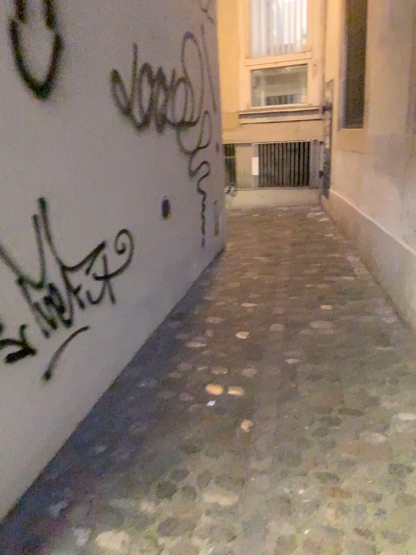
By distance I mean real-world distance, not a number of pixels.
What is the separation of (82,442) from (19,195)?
3.34 ft

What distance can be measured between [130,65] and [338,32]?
124 inches

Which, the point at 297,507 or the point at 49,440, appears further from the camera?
the point at 49,440

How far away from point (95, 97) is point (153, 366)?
1.33 metres

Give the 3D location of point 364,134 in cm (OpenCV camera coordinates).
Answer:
(117, -102, 343)

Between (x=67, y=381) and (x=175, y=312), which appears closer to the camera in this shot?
(x=67, y=381)

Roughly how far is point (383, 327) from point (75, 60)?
6.85 feet

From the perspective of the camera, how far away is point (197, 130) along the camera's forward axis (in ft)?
11.2

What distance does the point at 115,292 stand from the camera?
7.45 feet

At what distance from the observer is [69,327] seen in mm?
1909

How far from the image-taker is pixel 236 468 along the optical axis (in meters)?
1.73

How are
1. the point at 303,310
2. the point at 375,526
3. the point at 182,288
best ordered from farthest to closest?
the point at 182,288, the point at 303,310, the point at 375,526

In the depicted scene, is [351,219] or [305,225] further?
[305,225]

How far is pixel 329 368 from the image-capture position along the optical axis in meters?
2.30

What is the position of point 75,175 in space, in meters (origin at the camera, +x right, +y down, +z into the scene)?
(-0.54, -0.39, 1.90)

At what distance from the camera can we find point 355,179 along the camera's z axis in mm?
3938

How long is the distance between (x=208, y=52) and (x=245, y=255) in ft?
5.41

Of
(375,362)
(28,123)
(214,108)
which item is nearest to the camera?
(28,123)

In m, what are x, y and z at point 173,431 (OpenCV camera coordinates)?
(-0.14, 0.67, 1.93)

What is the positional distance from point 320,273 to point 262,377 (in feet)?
4.69

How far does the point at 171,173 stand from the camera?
291 cm

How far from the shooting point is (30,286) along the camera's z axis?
1.67 m

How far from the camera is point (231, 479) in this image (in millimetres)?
1684
